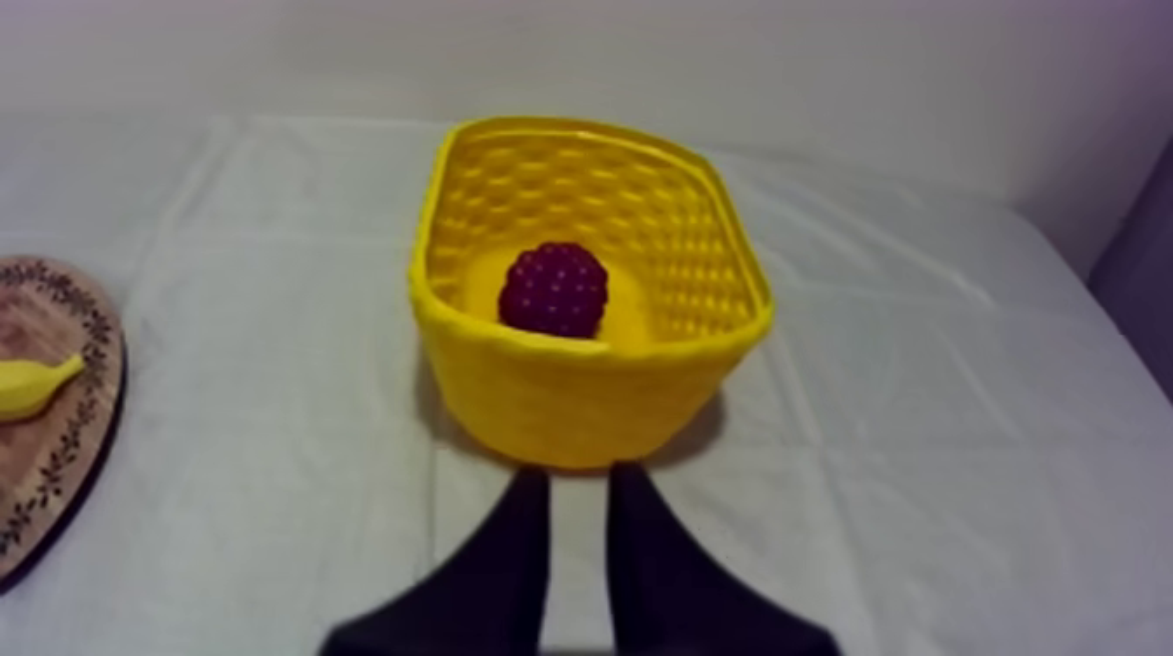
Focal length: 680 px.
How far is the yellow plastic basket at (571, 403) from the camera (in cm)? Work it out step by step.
True size ≈ 15.8 cm
Opposite edges: (412, 258), (759, 337)
Size in the image = √((759 − 412)² + (337 − 258)²) = 356 px
Distance = focal length × true size / size in the image = 680 × 15.8 / 356 = 30.2 cm
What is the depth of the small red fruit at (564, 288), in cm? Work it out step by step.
True size ≈ 5.9 cm
Opposite edges: (506, 279), (606, 296)
Size in the image = √((606 − 506)² + (296 − 279)²) = 101 px
Distance = focal length × true size / size in the image = 680 × 5.9 / 101 = 39.7 cm
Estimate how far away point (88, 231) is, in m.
0.413
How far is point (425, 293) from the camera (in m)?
0.277
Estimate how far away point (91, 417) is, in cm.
29.0
